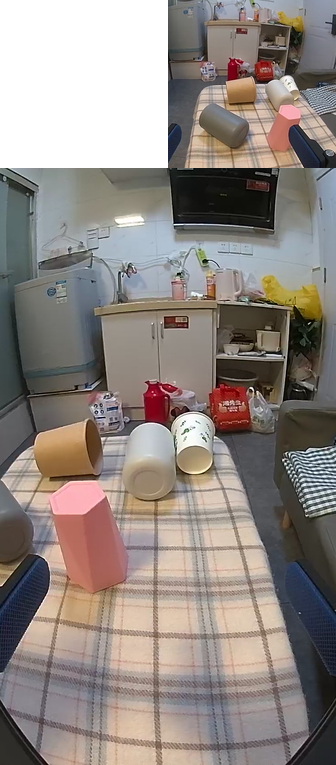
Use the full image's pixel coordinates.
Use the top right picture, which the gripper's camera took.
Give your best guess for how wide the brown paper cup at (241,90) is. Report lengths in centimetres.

9.0cm

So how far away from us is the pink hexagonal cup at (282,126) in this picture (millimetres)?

245mm

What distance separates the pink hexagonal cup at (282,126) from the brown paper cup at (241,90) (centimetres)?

18.9cm

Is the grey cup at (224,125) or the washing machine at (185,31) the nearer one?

the grey cup

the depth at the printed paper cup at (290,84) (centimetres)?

45.4cm

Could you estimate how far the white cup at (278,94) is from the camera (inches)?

15.2in

